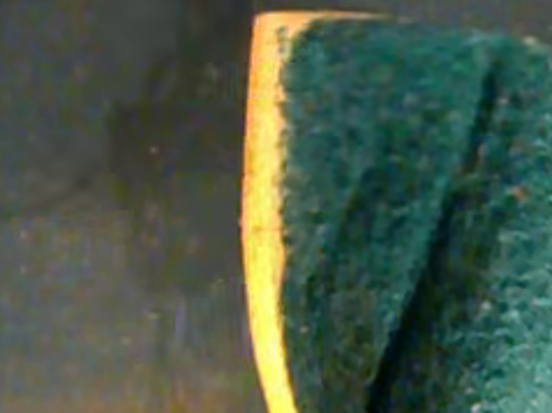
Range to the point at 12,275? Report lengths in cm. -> The point at 12,275 sits about 14.6 centimetres away.
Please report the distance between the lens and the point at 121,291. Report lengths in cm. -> Close to 14.7 centimetres.
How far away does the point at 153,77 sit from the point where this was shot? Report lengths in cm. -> Close to 13.6 centimetres.
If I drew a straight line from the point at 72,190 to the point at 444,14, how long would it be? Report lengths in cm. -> About 7.3 centimetres, straight-line.
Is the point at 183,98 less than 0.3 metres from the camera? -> yes
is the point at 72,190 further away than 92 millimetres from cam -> yes
